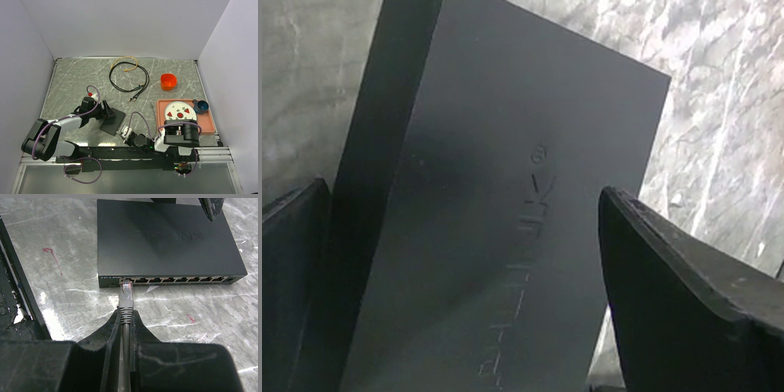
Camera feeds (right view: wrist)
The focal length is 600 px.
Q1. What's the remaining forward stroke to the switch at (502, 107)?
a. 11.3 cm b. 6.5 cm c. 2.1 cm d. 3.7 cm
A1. c. 2.1 cm

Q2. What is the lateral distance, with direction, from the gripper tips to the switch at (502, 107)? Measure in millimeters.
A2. 11 mm to the right

